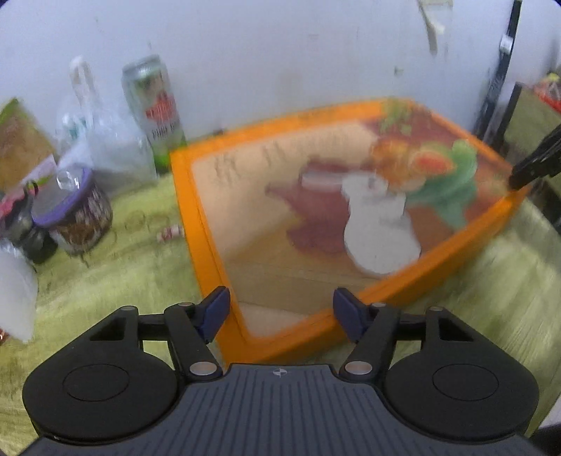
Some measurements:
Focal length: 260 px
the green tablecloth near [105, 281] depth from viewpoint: 257 millimeters
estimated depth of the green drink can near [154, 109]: 333 millimeters
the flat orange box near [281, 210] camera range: 221 millimeters
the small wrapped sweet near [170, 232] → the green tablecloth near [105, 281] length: 103 millimeters
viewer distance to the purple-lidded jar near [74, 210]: 256 millimeters
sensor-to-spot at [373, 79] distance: 523 millimeters
